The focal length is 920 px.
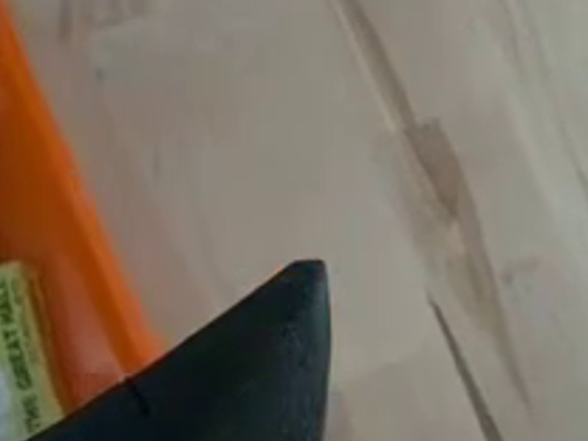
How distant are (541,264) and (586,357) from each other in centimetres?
3.0

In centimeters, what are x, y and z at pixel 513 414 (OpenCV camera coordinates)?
(6.1, 5.4, 25.1)

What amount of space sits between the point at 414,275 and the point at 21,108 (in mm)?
114

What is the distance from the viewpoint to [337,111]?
28.4cm

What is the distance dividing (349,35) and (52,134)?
105 millimetres

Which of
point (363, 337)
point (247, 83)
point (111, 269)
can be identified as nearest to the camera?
point (111, 269)

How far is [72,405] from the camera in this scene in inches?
10.26

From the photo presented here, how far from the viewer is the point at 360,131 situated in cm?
28.1

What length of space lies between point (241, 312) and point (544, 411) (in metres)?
0.180

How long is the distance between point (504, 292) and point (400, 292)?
0.099ft

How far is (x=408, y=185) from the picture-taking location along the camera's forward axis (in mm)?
274

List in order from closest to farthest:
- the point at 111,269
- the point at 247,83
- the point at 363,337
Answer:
the point at 111,269 < the point at 363,337 < the point at 247,83

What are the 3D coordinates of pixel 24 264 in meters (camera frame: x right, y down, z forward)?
(-0.071, 0.011, 0.265)

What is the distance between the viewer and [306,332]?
9.1 cm

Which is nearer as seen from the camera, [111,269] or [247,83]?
[111,269]

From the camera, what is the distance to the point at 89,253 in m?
0.227

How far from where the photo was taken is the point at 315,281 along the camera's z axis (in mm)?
102

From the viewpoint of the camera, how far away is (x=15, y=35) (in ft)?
0.783

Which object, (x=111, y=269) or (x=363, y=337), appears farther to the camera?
(x=363, y=337)

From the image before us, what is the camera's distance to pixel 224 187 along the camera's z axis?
0.914ft

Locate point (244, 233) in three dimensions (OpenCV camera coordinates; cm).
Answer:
(-1.3, 0.3, 27.4)

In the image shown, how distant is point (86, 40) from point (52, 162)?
0.083m
